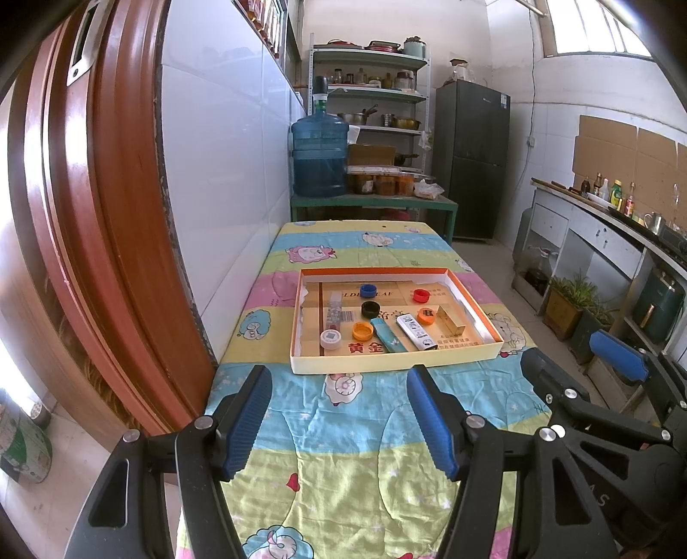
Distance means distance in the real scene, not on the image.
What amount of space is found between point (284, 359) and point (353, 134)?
1439 mm

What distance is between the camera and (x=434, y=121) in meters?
1.835

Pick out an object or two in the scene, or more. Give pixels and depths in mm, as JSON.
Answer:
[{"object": "cartoon-print quilt", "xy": [344, 452], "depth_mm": 239}, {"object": "white cap", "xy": [331, 338], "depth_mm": 365}, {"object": "white remote-like stick", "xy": [415, 331], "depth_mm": 377}, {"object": "teal lighter", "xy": [385, 336], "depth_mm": 370}]

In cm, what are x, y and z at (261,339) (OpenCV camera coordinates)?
(-11.7, 5.9, 37.8)

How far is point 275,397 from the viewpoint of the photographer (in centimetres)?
29.4

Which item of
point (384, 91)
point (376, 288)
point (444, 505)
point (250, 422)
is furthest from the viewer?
point (384, 91)

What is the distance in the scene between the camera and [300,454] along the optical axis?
0.234 metres

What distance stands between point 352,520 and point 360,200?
117.4 cm

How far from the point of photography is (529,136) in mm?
1506

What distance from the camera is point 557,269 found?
42.90 inches

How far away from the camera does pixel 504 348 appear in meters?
0.360

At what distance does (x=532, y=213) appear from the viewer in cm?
124.6

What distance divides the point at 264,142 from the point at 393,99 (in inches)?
78.89

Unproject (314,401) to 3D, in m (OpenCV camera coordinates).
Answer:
(-0.029, 0.117, 0.291)

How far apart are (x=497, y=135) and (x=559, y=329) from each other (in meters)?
1.660

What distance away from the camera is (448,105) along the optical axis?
1602 millimetres

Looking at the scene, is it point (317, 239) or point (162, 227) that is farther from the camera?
point (317, 239)

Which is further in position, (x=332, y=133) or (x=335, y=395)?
(x=332, y=133)
